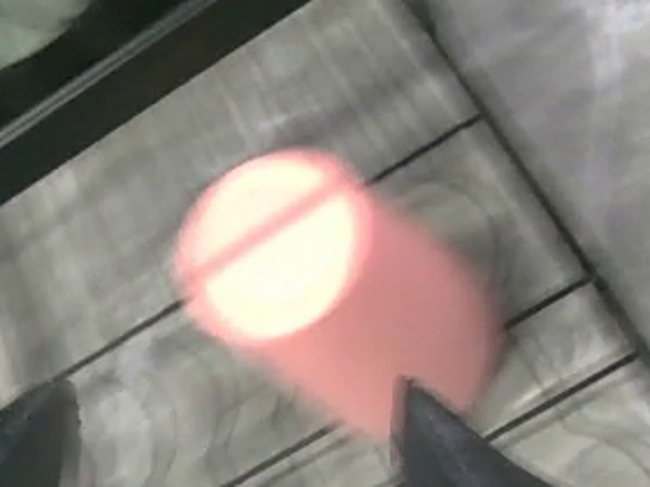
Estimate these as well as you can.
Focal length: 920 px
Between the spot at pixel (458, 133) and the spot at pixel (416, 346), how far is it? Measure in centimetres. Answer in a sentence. distance from the spot at pixel (416, 346) to the spot at pixel (458, 133) is roughly 15.7 centimeters
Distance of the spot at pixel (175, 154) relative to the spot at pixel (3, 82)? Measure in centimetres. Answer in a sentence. The distance from the spot at pixel (3, 82) to the spot at pixel (175, 154) is 22.4 centimeters.
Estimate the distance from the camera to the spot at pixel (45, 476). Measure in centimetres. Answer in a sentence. Seen from the camera, the spot at pixel (45, 476) lies at a depth of 13.4 centimeters.
